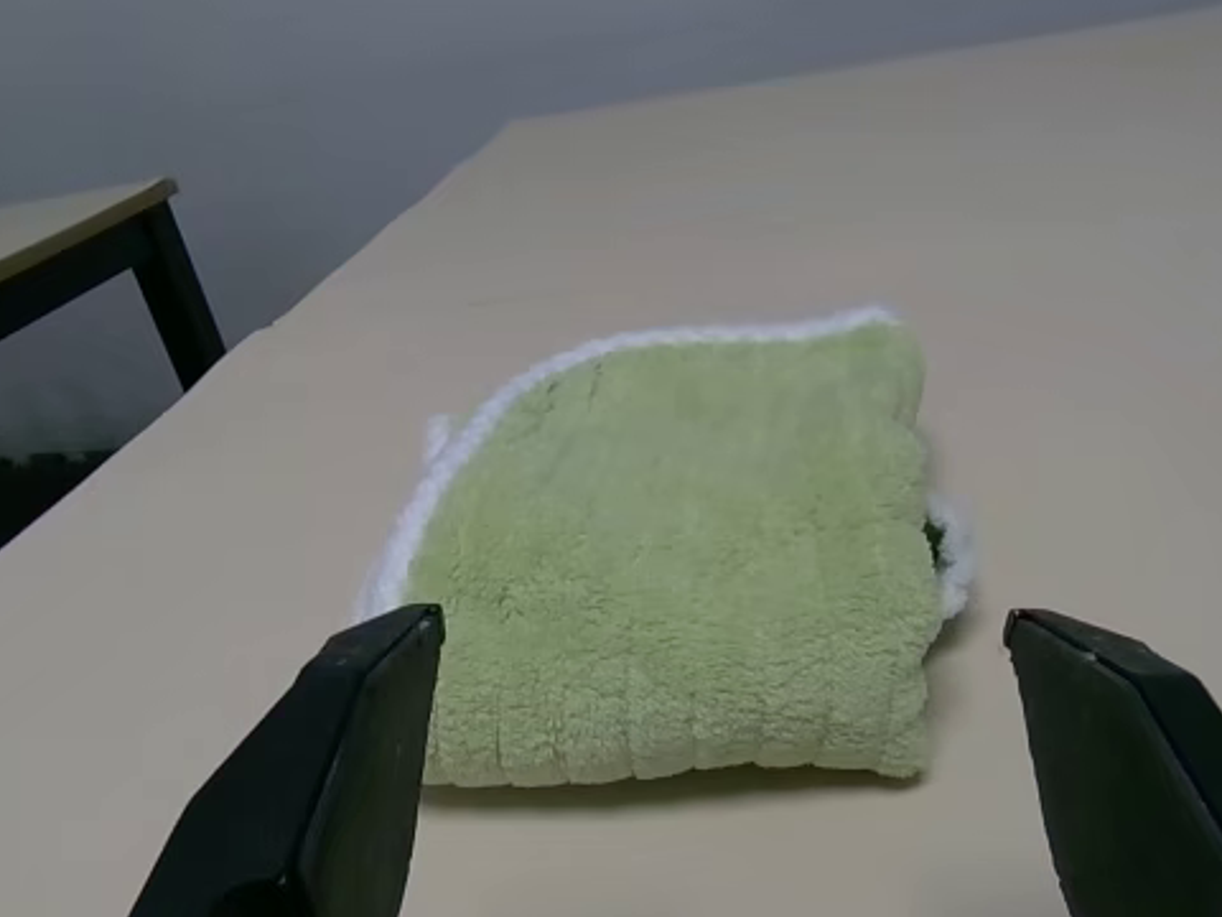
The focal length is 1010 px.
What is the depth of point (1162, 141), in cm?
54.4
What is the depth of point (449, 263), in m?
0.606
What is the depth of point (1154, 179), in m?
0.488
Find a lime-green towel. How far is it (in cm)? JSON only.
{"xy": [686, 561], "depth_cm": 20.5}
